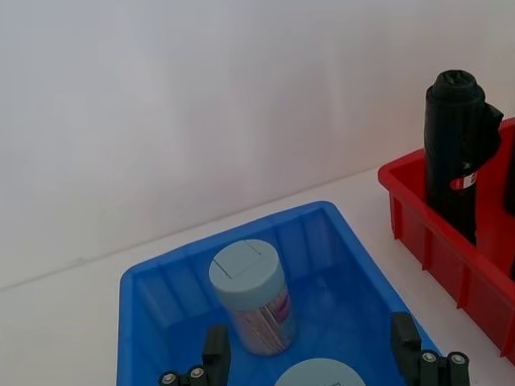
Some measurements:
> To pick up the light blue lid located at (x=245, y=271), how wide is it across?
4.5 cm
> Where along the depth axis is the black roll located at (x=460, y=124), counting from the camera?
26.0 cm
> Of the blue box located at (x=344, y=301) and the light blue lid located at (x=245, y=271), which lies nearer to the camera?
the light blue lid
